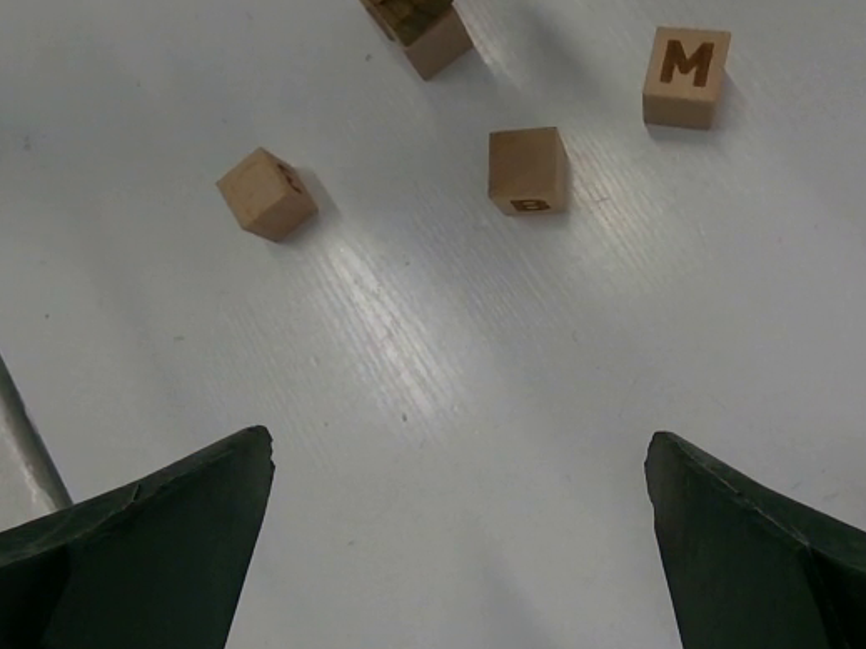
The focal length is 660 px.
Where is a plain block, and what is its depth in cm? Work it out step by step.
Position in the image: (267, 196)
Edges: (239, 162), (295, 233)
Size in pixels = sqrt((295 - 239)**2 + (233 - 162)**2) = 90 px
Real size ~ 4.2 cm
Distance from the camera = focal length * real size / size in pixels = 660 * 4.2 / 90 = 30.8 cm
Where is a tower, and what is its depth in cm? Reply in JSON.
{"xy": [411, 9], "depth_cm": 27.9}
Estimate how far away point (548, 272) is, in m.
0.303
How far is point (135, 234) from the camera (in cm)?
36.4
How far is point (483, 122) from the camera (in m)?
0.314
